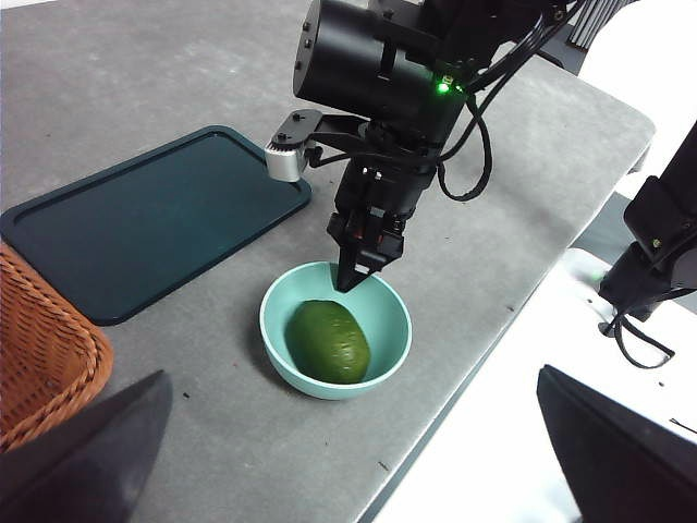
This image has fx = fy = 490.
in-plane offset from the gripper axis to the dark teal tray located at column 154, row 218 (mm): 199 left and 58 down
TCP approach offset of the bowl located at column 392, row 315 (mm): 267
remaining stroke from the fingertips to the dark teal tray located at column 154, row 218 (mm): 363
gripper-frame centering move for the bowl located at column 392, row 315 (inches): 1.1 right and 4.6 down
